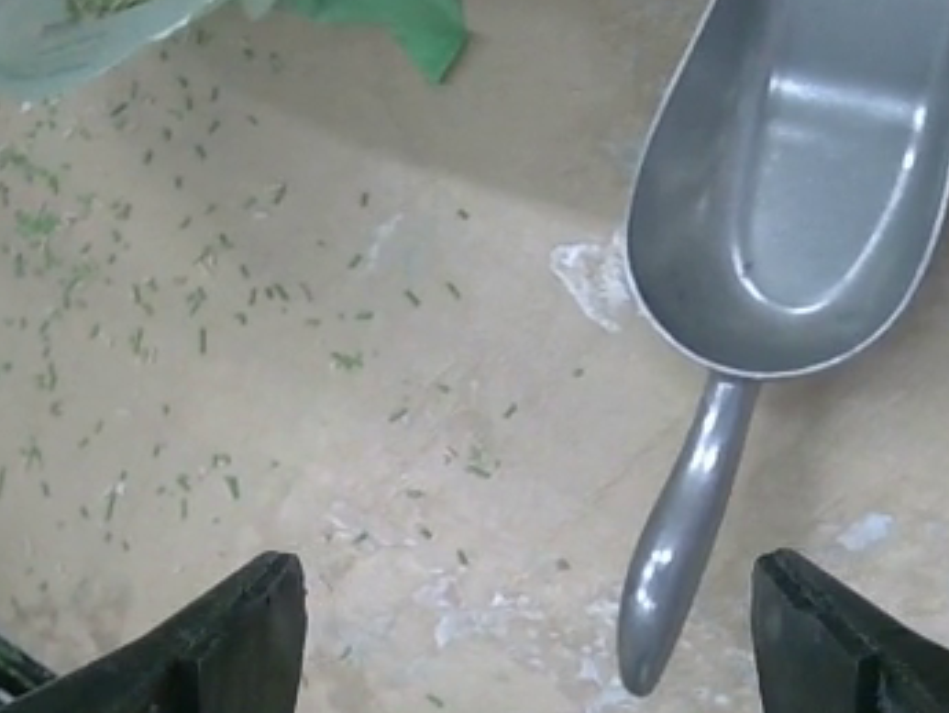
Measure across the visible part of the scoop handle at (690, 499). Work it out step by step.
Actual size: about 9.0 cm
Edges: (624, 685), (734, 380)
Size in pixels = sqrt((734 - 624)^2 + (685 - 380)^2) = 324 px
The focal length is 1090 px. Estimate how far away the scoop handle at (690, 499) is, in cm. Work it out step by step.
Depth = focal length * actual size / size in pixels = 1090 * 9.0 / 324 = 30.3 cm
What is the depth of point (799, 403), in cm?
31.7
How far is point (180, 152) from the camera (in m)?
0.41
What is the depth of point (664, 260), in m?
0.30
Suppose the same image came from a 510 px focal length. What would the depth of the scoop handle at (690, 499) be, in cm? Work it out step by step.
Depth = focal length * actual size / size in pixels = 510 * 9.0 / 324 = 14.2 cm
